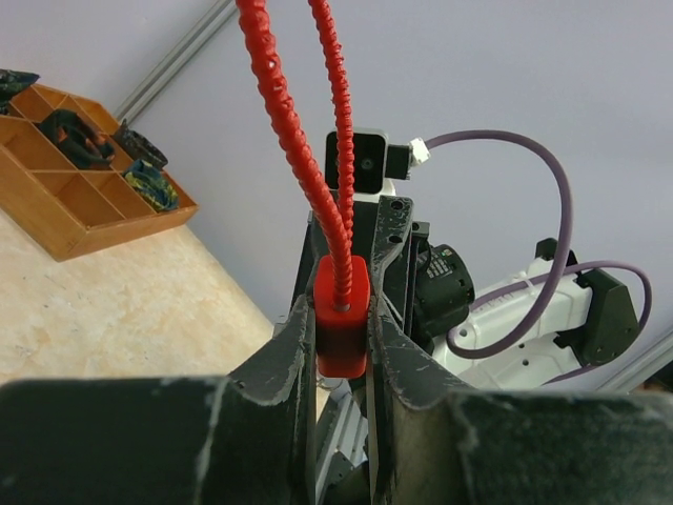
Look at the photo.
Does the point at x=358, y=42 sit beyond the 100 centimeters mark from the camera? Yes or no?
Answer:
No.
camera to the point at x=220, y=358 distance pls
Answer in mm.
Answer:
555
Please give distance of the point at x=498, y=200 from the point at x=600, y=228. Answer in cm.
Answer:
18.9
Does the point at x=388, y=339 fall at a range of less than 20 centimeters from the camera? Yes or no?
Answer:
Yes.
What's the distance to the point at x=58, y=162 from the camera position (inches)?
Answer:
19.7
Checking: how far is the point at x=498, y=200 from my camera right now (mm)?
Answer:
765
